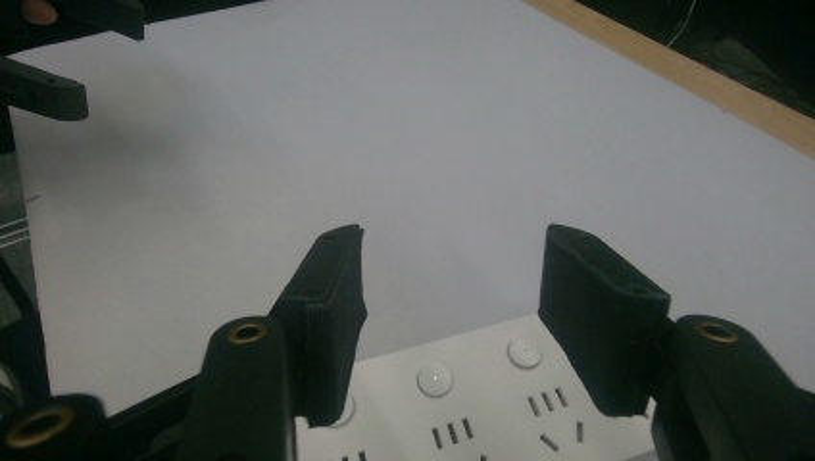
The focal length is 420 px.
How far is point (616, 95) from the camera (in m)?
0.373
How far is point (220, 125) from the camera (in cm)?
32.9
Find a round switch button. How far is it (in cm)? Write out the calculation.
Position in the image: (433, 379)
Endpoints: (418, 380), (452, 380)
Span in the image = 452 - 418 = 34 px
Actual span ≈ 1.5 cm
Depth = focal length × actual span / span in the image = 420 × 1.5 / 34 = 18.5 cm
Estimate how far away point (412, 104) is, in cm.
35.5
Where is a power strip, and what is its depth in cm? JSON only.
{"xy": [471, 398], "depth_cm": 17.3}
